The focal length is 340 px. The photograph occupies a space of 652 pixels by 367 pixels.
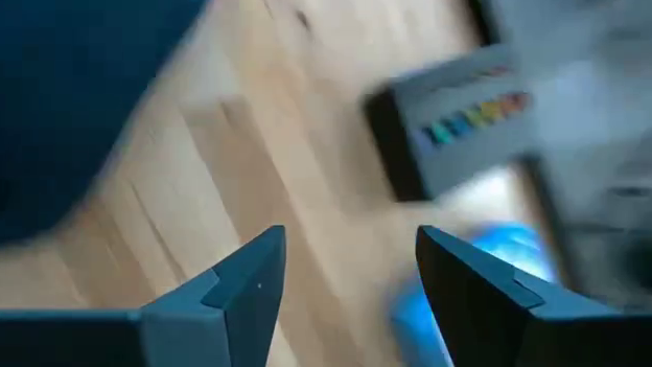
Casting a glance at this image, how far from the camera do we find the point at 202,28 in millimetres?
219

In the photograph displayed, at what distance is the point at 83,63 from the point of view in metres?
0.179

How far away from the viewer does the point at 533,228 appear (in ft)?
1.230

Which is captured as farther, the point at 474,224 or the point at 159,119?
the point at 474,224

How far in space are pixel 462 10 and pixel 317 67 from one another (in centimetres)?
20.2

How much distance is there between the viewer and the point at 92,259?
17.8cm

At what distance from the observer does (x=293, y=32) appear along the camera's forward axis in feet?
0.827

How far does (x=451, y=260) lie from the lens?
0.273 feet

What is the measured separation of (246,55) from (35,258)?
0.552 ft

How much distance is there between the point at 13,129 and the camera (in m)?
0.161

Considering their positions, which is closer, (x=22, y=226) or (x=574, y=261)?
(x=22, y=226)

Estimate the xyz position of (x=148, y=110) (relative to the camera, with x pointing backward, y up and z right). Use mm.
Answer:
(-198, 43, -105)

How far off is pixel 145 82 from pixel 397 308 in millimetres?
239

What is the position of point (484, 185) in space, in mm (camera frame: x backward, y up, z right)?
(-346, -2, 162)

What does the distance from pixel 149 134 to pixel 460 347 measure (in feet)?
0.630

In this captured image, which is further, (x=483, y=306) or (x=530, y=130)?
(x=530, y=130)

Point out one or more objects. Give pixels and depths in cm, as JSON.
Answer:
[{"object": "black box", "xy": [447, 130], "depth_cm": 27.1}]

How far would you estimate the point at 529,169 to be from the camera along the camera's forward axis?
14.82 inches
